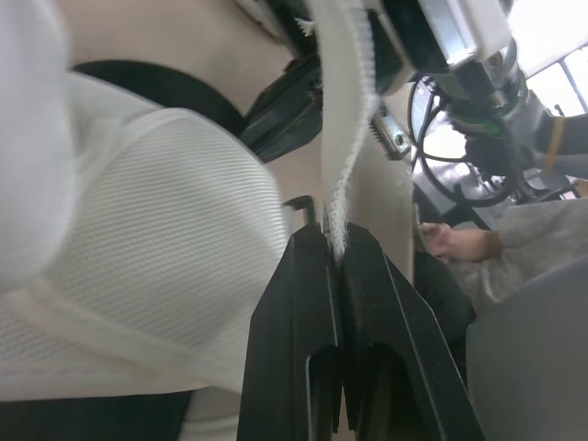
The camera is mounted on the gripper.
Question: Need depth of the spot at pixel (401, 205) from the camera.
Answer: Looks like 0.366 meters.

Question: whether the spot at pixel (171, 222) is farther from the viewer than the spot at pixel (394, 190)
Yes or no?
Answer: No

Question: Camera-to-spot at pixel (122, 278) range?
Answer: Depth: 0.091 meters.

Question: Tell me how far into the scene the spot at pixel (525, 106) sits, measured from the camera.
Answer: Around 0.316 meters.

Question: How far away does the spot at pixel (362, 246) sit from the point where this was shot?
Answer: I'd estimate 0.074 meters.

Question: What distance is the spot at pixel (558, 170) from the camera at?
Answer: 0.353 meters.

